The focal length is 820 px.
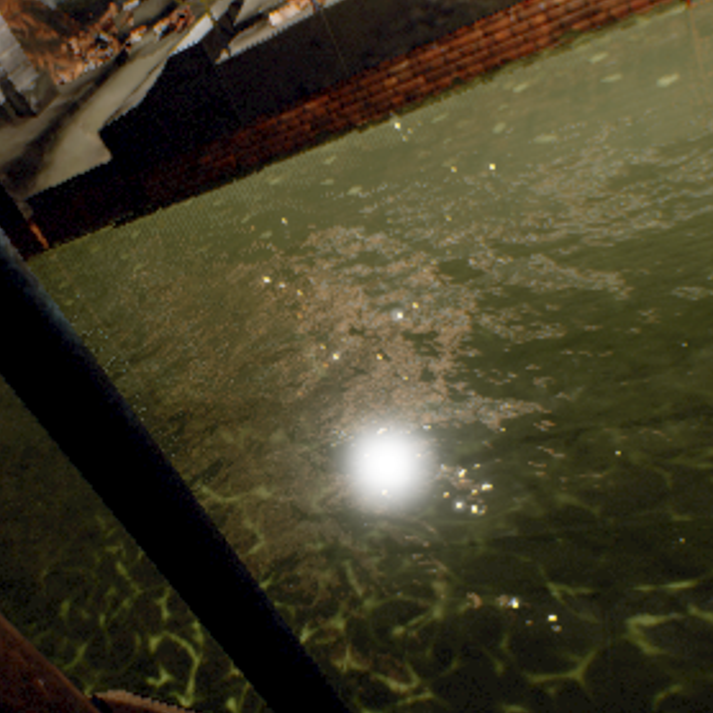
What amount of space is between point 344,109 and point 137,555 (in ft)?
21.2

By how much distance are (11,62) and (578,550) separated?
10105mm

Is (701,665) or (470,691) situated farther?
(470,691)

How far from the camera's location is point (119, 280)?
10958mm

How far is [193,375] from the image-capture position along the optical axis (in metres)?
11.8

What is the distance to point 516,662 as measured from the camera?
8.07m

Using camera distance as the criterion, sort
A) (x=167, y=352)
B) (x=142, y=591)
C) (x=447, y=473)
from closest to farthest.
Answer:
(x=447, y=473) < (x=142, y=591) < (x=167, y=352)

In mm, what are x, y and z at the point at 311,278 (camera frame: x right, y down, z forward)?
(-628, -921, 10226)

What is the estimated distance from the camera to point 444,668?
8249mm

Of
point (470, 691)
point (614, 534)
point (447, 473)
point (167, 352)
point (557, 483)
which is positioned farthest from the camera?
point (167, 352)

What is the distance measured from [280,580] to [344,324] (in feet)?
10.8

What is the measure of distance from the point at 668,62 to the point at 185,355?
668cm

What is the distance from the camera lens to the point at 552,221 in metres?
9.33

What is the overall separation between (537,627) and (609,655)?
0.70 metres

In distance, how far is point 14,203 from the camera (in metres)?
10.1

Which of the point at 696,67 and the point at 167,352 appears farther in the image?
the point at 167,352

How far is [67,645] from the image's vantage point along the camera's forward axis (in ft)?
34.1

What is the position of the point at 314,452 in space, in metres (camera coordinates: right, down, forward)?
(-0.63, 1.30, 10.84)

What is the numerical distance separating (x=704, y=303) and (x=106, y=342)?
7.39 metres

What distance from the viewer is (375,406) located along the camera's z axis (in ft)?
35.4

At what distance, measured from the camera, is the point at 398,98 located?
8726mm

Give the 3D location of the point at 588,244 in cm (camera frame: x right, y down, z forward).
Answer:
(233, -113, 945)
